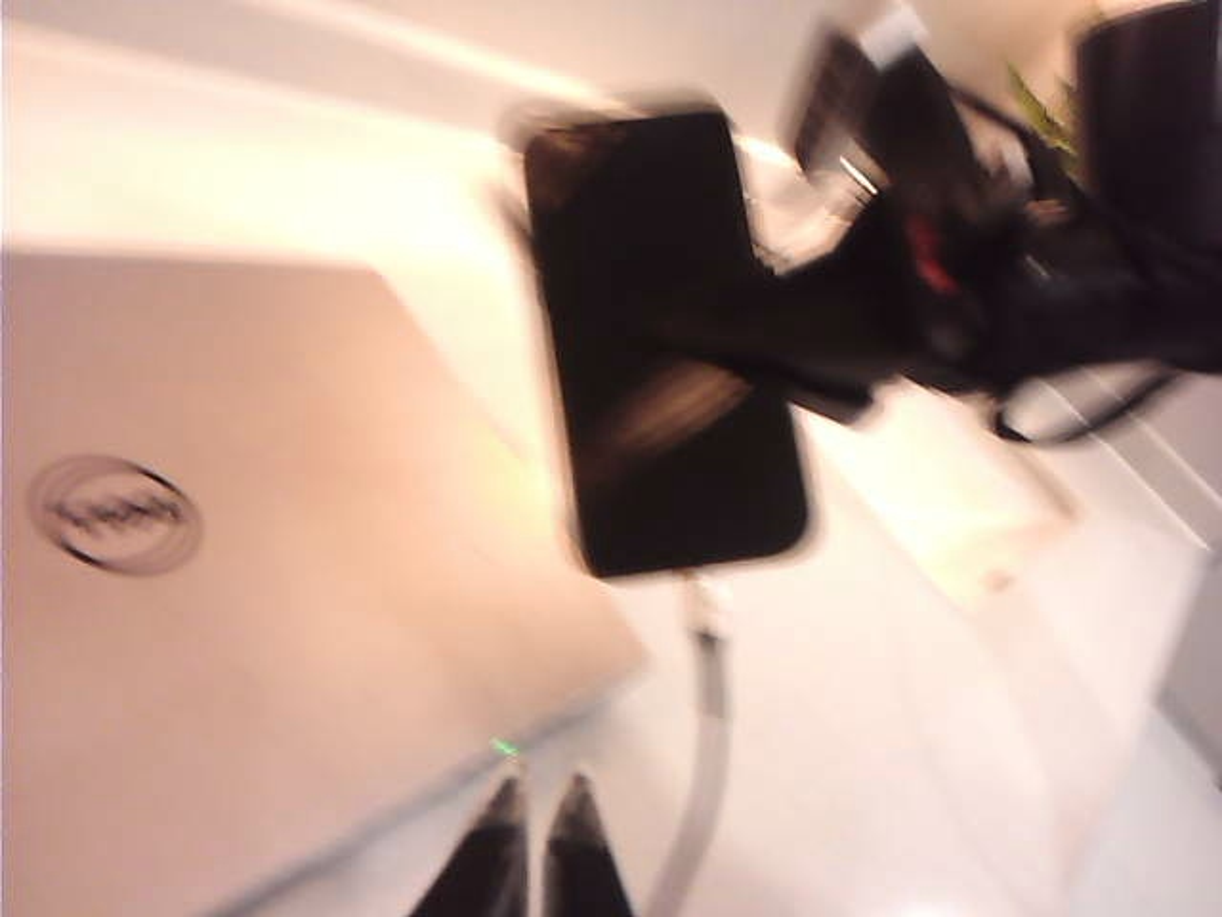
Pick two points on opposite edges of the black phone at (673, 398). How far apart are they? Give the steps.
True span ≈ 14.8 cm
Endpoints: (629, 122), (700, 565)
Apparent span = √((700 − 629)² + (565 − 122)²) = 449 px
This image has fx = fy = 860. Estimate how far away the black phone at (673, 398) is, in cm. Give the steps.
Distance from the camera = focal length × true span ÷ apparent span = 860 × 14.8 ÷ 449 = 28.3 cm
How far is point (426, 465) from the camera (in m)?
0.347
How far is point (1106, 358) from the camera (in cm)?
27.7
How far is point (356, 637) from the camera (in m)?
0.279
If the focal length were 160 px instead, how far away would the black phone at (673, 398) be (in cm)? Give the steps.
Distance from the camera = focal length × true span ÷ apparent span = 160 × 14.8 ÷ 449 = 5.3 cm
